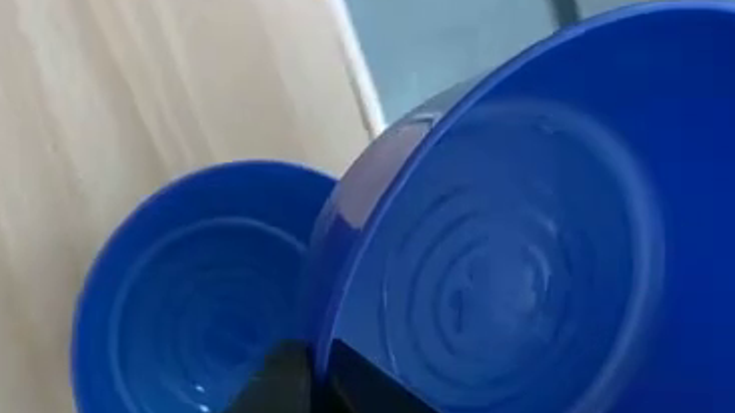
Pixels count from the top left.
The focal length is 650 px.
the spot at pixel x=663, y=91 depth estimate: 14 cm
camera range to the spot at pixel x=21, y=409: 21 cm
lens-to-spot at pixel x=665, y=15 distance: 12 cm
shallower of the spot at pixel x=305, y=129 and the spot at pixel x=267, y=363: the spot at pixel x=267, y=363
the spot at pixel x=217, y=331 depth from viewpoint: 21 cm
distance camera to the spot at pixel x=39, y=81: 23 cm
